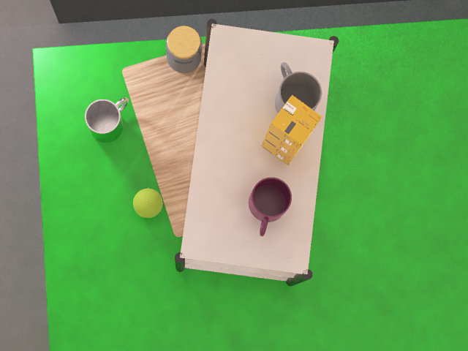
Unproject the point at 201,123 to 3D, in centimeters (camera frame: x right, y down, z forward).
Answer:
(-6.9, -11.0, 195.0)

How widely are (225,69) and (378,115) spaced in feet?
1.648

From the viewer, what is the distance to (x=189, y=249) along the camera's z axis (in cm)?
190.5

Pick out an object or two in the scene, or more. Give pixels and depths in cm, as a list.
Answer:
- box (290,129): 173.4 cm

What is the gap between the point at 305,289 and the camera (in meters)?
2.211

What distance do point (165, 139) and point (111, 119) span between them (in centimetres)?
14.1

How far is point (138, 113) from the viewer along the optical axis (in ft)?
7.404

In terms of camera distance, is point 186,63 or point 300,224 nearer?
point 300,224

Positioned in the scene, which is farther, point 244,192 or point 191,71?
point 191,71

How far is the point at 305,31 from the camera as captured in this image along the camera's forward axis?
231.8cm

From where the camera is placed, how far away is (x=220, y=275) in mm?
2205

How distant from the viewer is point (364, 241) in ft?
7.343

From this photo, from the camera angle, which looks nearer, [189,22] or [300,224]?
[300,224]

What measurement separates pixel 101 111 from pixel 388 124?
0.714m

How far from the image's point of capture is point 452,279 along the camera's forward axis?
2.235 meters

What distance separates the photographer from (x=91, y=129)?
2138mm

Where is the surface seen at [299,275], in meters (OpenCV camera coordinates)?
(0.140, 0.213, 1.956)

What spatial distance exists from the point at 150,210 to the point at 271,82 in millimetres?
441
